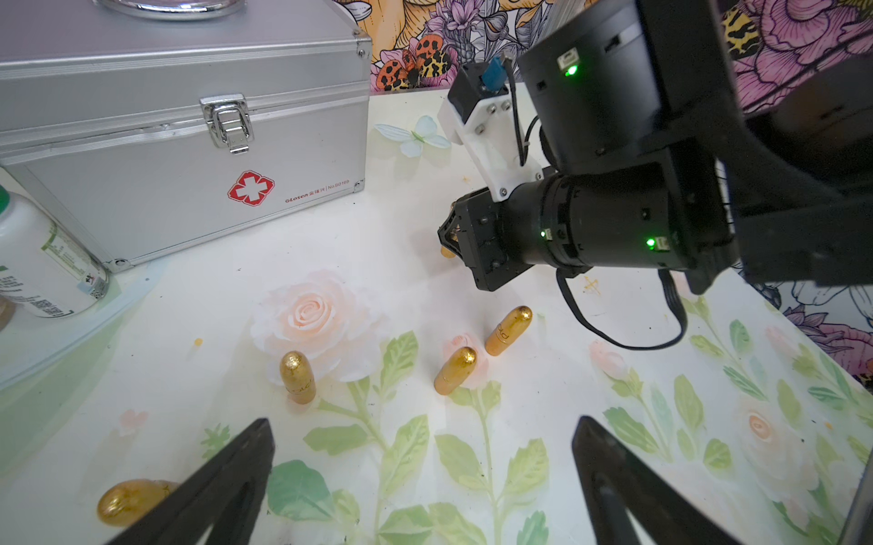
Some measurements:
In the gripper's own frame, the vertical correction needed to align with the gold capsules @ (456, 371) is 3.3 inches down.
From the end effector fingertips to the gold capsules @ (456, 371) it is 5.5 inches.
